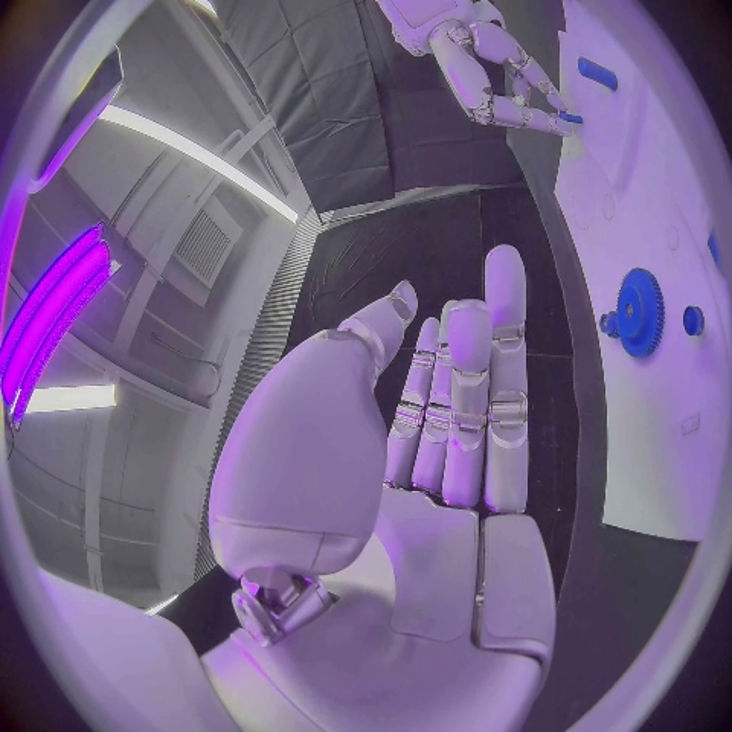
[request] Could you estimate how far point (317, 199) is from the camera?
[reply] 121.7 cm.
[request] Could you estimate how far point (328, 279) is from the camera?
[reply] 112.8 cm.
[request] Could you estimate how far point (345, 173) is from the camera?
[reply] 105.0 cm.
